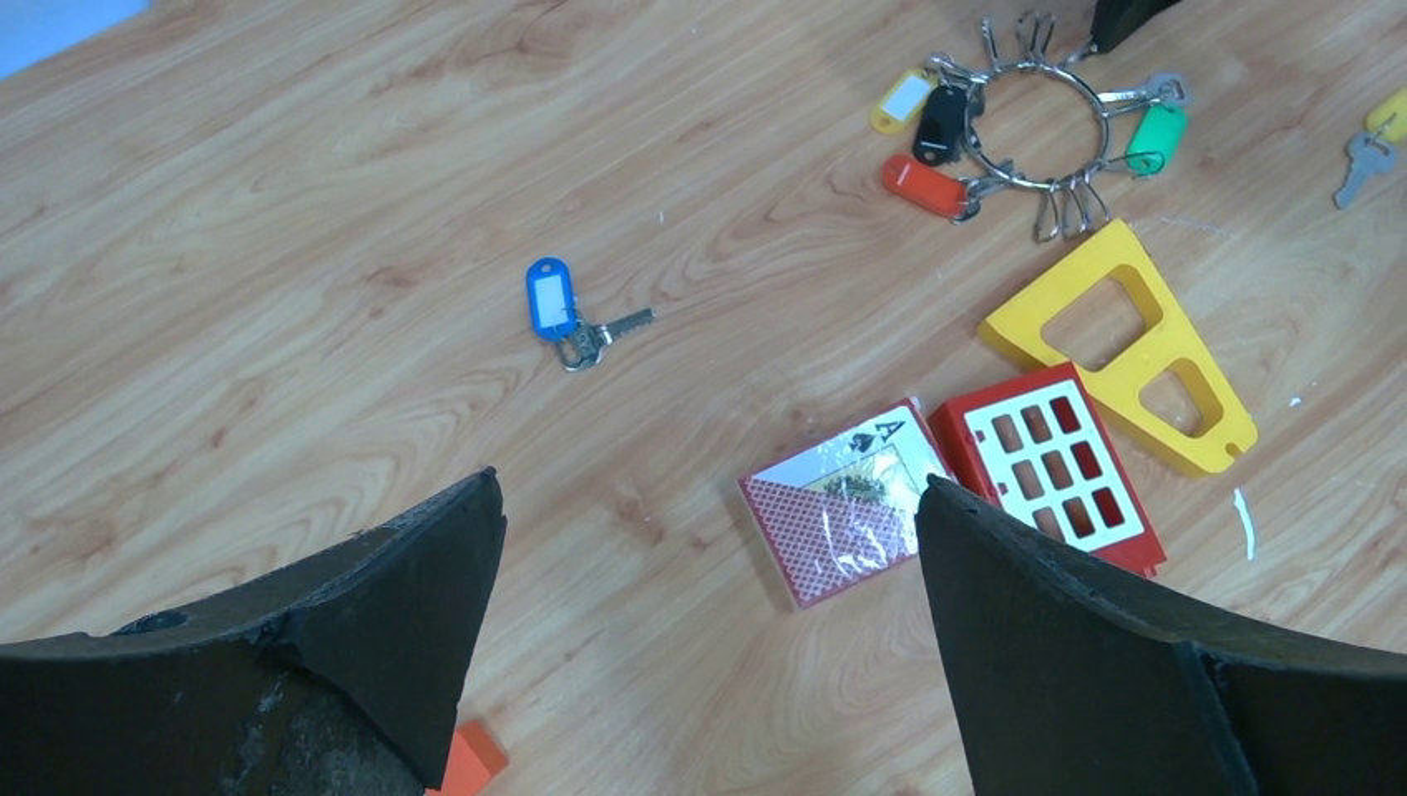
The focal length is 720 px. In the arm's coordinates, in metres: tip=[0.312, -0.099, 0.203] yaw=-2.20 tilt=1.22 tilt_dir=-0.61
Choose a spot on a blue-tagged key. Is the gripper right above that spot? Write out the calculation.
Blue-tagged key: pixel (550, 277)
Where the gripper would land: (725, 575)
Offset right in the image ≈ -0.091 m
Offset up in the image ≈ 0.148 m
Image right, in the arm's axes = (cos(yaw), sin(yaw)) = (cos(-2.20), sin(-2.20)) = (-0.589, -0.808)
Image up, in the arm's axes = (-sin(yaw), cos(yaw)) = (0.808, -0.589)
Move = offset right * image right + offset up * image up = -0.091 * (-0.589, -0.808) + 0.148 * (0.808, -0.589) = (0.173, -0.014) m
Goal = tip + move = (0.312, -0.099) + (0.173, -0.014) = (0.485, -0.113) m
Length of the move = sqrt(0.173^2 + (-0.014)^2) = 0.174 m
Lined up (within 0.02 m)? 0.174 >= 0.02, so no
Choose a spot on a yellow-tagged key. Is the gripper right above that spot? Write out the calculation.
Yellow-tagged key: pixel (901, 103)
Where the gripper would land: (725, 575)
Offset right in the image ≈ 0.097 m
Offset up in the image ≈ 0.260 m
Image right, in the arm's axes = (cos(yaw), sin(yaw)) = (cos(-2.20), sin(-2.20)) = (-0.589, -0.808)
Image up, in the arm's axes = (-sin(yaw), cos(yaw)) = (0.808, -0.589)
Move = offset right * image right + offset up * image up = 0.097 * (-0.589, -0.808) + 0.260 * (0.808, -0.589) = (0.153, -0.232) m
Goal = tip + move = (0.312, -0.099) + (0.153, -0.232) = (0.465, -0.331) m
Length of the move = sqrt(0.153^2 + (-0.232)^2) = 0.278 m
Lined up (within 0.02 m)? 0.278 >= 0.02, so no
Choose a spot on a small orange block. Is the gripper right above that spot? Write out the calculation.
Small orange block: pixel (477, 755)
Where the gripper would land: (725, 575)
Offset right in the image ≈ -0.102 m
Offset up in the image ≈ -0.076 m
Image right, in the arm's axes = (cos(yaw), sin(yaw)) = (cos(-2.20), sin(-2.20)) = (-0.589, -0.808)
Image up, in the arm's axes = (-sin(yaw), cos(yaw)) = (0.808, -0.589)
Move = offset right * image right + offset up * image up = -0.102 * (-0.589, -0.808) + (-0.076) * (0.808, -0.589) = (-0.001, 0.127) m
Goal = tip + move = (0.312, -0.099) + (-0.001, 0.127) = (0.311, 0.028) m
Length of the move = sqrt((-0.001)^2 + 0.127^2) = 0.127 m
Lined up (within 0.02 m)? 0.127 >= 0.02, so no
